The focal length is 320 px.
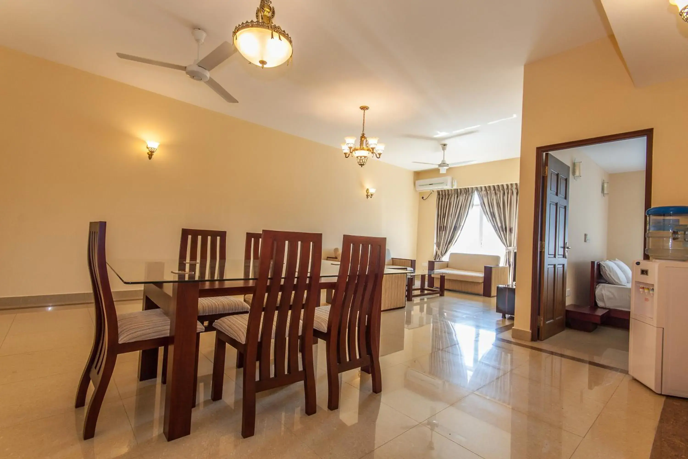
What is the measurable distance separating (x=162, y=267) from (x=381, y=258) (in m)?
1.43

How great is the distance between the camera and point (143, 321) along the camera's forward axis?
1.74 metres

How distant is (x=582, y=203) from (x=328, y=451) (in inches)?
200

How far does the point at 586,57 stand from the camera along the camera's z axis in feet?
10.4

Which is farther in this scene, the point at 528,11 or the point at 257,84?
the point at 257,84

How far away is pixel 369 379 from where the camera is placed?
2.34 m

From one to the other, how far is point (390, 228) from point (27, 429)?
7.17m

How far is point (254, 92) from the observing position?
4344mm

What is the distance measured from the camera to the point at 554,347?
3234 millimetres

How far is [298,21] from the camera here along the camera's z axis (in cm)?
294

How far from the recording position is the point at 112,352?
156 centimetres

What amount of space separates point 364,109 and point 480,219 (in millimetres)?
4641

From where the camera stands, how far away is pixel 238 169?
538 centimetres

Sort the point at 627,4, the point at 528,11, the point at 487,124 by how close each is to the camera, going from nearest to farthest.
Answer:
the point at 627,4, the point at 528,11, the point at 487,124

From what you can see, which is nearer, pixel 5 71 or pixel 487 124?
pixel 5 71

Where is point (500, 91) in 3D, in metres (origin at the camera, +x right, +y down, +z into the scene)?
(2.00, -1.76, 4.09)

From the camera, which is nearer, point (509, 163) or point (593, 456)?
point (593, 456)

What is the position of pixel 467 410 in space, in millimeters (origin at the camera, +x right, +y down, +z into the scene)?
(747, 1090, 1931)

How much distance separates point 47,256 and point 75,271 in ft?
1.10

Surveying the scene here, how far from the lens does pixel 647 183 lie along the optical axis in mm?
2756

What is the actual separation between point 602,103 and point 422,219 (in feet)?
19.1

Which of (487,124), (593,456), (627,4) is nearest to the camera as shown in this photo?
(593,456)

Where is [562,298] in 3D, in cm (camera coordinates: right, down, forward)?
(269, 85, 394)
